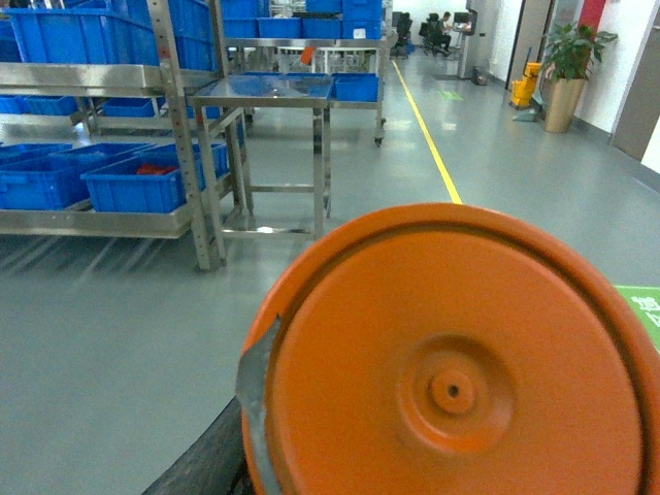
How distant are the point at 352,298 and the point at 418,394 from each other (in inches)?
0.90

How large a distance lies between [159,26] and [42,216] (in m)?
0.905

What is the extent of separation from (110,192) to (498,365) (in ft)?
6.141

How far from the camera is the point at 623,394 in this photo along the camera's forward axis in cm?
6.8

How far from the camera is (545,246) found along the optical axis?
7.0cm

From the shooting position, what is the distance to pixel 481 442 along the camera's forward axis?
0.076 metres

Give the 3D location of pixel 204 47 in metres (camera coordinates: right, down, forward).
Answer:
(-0.648, -1.013, 1.990)

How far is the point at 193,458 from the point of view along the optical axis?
7.2 centimetres

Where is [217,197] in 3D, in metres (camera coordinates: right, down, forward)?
(-0.545, -0.268, 1.856)

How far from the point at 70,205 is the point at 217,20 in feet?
3.584

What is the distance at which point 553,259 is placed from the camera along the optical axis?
2.74 inches

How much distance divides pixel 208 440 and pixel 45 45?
1.771m

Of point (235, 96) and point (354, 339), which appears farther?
point (235, 96)

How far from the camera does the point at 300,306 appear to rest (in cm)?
7.9

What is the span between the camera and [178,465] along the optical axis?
70 mm

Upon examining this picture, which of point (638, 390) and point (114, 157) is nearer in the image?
point (638, 390)

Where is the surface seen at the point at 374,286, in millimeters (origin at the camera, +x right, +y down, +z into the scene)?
(7, 5, 78)

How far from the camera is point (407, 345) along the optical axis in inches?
3.15

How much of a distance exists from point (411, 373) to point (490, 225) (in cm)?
3.2

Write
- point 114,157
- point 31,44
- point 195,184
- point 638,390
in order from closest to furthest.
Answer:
point 638,390 → point 31,44 → point 195,184 → point 114,157

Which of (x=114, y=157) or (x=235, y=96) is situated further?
(x=114, y=157)

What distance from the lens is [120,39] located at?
139.2 centimetres

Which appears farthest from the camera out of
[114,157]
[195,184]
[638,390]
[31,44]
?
[114,157]
